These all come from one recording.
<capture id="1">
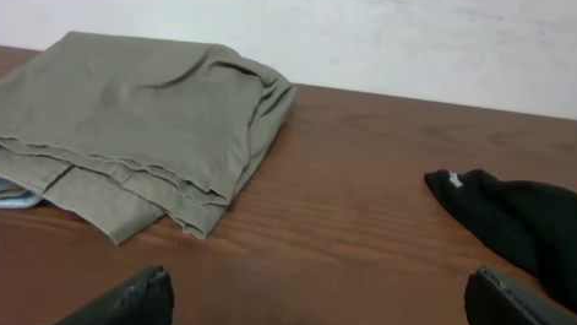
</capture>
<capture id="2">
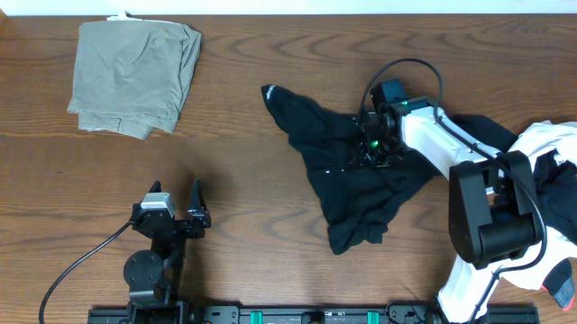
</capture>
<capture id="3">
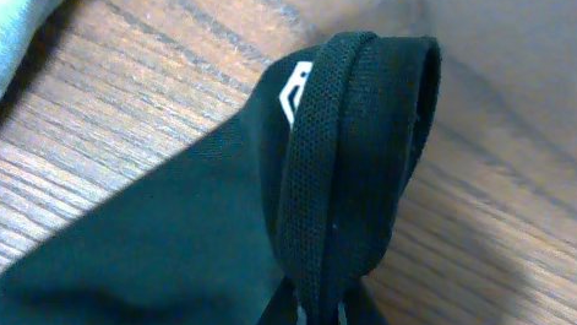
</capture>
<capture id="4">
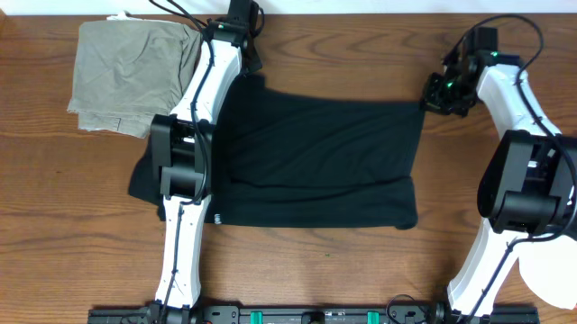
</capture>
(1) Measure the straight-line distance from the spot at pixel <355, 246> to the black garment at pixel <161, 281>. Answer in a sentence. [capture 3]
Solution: It comes to 83 mm.
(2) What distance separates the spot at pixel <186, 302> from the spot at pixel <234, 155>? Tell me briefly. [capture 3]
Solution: roughly 53 mm
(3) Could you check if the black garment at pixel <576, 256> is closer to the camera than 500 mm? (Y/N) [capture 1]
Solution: Y
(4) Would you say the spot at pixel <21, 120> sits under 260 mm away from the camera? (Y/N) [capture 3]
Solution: Y
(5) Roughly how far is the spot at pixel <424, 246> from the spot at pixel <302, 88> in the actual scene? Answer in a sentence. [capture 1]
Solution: I'd say 329 mm.
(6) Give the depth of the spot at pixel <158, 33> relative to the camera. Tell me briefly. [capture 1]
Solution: Looks like 595 mm.
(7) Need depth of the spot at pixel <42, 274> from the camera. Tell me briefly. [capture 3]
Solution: 141 mm or so.
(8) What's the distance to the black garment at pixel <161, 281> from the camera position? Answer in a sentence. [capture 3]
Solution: The black garment at pixel <161, 281> sits about 139 mm away.
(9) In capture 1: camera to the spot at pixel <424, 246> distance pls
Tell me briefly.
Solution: 349 mm, roughly.
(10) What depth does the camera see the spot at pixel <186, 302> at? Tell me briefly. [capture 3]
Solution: Approximately 140 mm.
